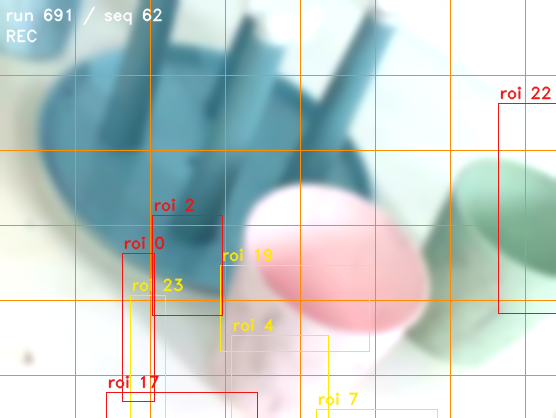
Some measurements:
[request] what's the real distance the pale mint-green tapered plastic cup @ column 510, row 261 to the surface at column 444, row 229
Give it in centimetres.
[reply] 4 cm.
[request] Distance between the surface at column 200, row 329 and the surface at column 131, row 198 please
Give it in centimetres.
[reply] 8 cm.
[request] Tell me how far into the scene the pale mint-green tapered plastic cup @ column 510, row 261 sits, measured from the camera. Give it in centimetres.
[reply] 38 cm.
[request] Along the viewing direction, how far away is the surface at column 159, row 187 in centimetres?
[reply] 46 cm.
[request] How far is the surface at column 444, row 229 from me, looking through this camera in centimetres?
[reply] 41 cm.
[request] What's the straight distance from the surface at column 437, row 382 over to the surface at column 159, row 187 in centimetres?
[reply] 17 cm.
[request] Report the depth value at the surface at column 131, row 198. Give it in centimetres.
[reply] 45 cm.
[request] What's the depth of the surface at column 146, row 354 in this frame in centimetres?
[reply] 39 cm.
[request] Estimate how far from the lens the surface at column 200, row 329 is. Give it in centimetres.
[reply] 41 cm.
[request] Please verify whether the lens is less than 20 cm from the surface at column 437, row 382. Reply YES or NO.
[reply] NO.
